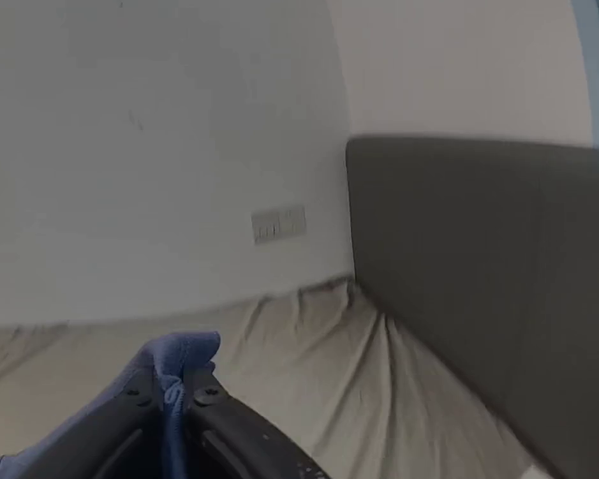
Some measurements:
**Is the separation between point [74, 54] and the camera under 80 inches?**
Yes.

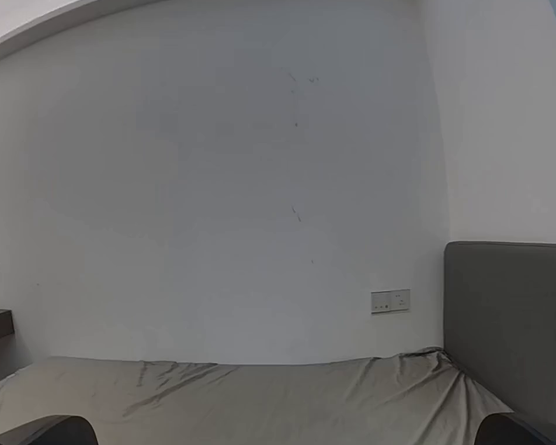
**Is the separation between point [101, 239] and the camera under 30 inches?**
No.

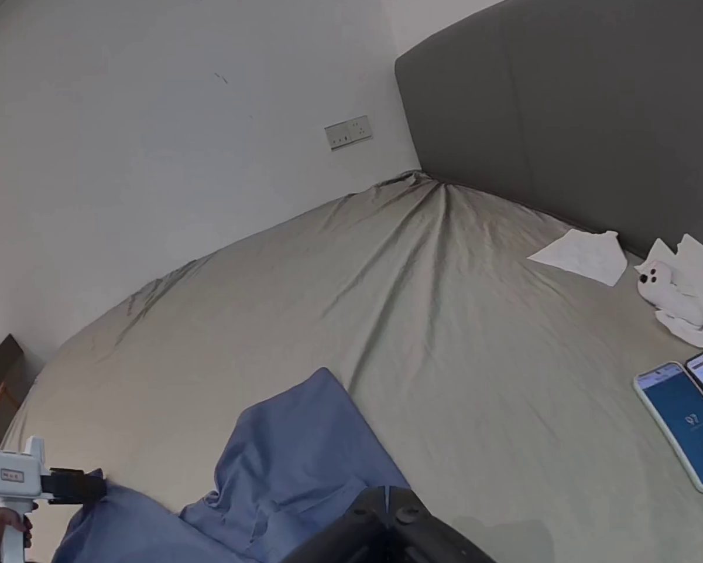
**Is the separation between point [223, 252] and the camera under 90 inches?**
Yes.

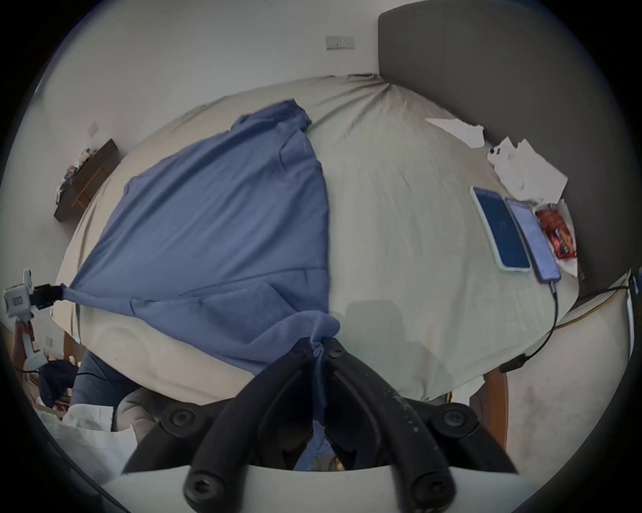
**Is the separation between point [412, 236] and the camera under 20 inches?**
Yes.

